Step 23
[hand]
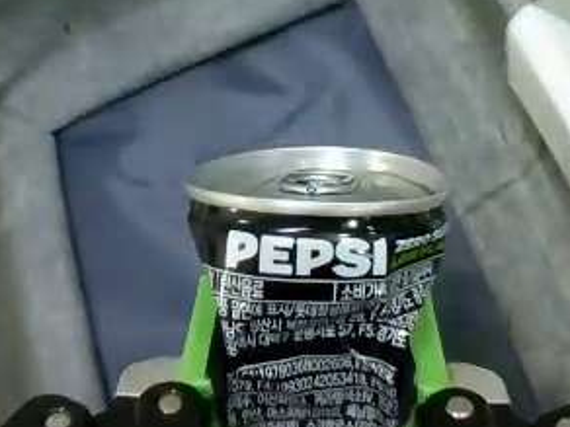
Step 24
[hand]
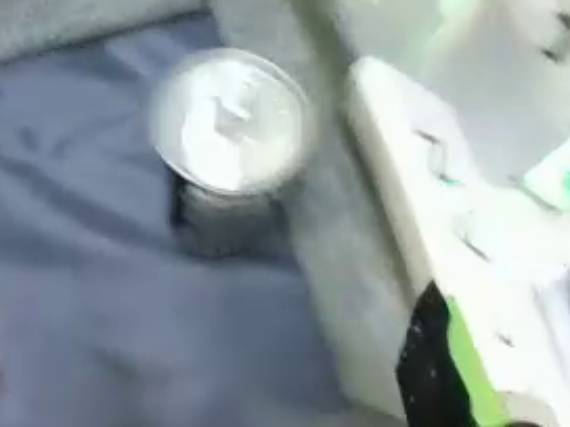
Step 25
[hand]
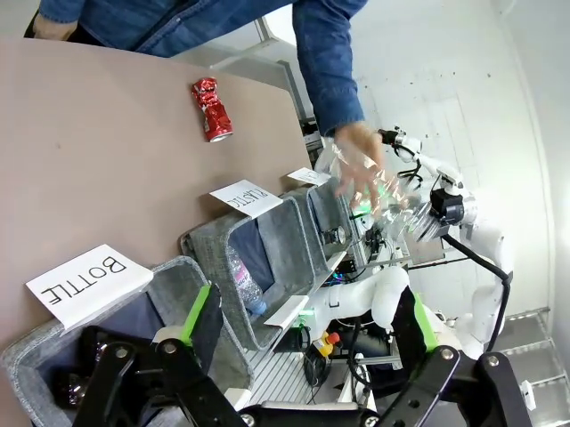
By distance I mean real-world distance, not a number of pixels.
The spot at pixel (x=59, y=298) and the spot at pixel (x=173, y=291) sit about 19.4 cm from each other.
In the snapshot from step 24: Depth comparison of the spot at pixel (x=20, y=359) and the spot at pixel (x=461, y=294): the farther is the spot at pixel (x=20, y=359).
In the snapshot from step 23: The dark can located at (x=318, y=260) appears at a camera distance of 12.1 cm.
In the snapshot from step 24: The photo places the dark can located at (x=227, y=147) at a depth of 25.3 cm.
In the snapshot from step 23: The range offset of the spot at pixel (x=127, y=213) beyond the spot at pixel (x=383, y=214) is 18.6 cm.
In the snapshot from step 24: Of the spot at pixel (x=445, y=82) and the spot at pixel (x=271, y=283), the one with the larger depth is the spot at pixel (x=445, y=82).
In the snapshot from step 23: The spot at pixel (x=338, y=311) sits 12.3 cm from the camera.
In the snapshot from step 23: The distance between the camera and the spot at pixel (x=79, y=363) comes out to 28.2 cm.
